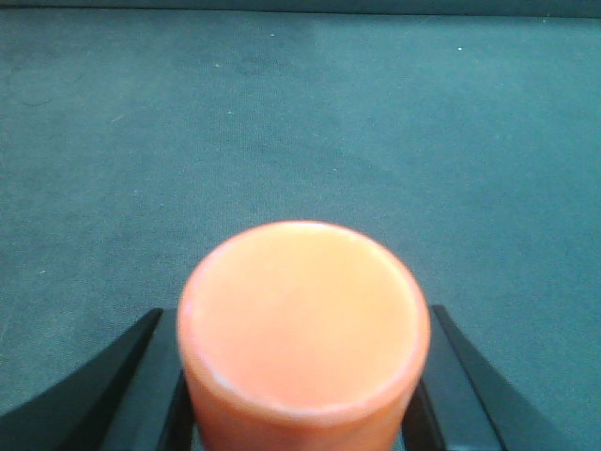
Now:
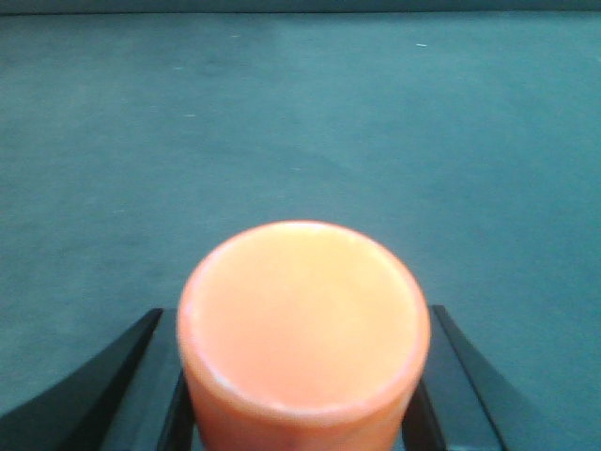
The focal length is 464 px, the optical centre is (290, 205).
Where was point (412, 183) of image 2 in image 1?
[452, 189]
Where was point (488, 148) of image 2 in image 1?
[530, 156]
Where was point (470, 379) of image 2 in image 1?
on the gripper
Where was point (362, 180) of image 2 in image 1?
[401, 184]
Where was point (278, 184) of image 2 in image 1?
[317, 185]
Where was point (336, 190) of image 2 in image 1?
[375, 192]
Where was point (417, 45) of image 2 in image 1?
[456, 49]
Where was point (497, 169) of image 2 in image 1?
[538, 178]
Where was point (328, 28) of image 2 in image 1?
[365, 29]
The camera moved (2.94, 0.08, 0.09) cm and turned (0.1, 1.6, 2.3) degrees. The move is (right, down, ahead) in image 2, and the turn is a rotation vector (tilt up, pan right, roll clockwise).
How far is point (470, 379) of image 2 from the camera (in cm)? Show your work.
Match in image 1: it moves with the camera, so can't triangulate
Depth ≈ 8.7 cm
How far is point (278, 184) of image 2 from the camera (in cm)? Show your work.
Match in image 1: (317, 185)
Lens distortion: small
Corrected for the turn = (317, 185) rotated by (-0.1, -1.6, -2.3) degrees = (303, 185)
Parallax in x = 303 − 278 = 25 px
Pixels from centre = 303 − 290 = 13 px
Depth = (focal length × move right − pixels from centre × move ahead) ÷ parallax = (464 × 2.94 − 13 × 0.09) ÷ 25 = (1364.16 − 1.17) ÷ 25 = 1362.99 ÷ 25 = 54.5 cm
